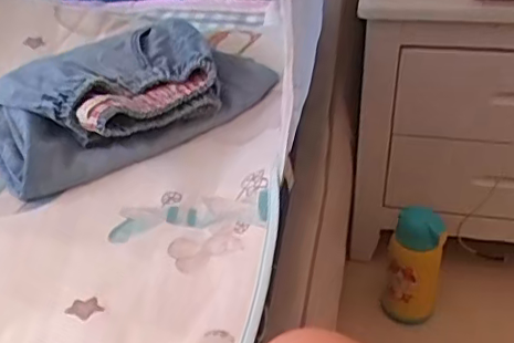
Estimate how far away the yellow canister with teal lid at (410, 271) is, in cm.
101.3
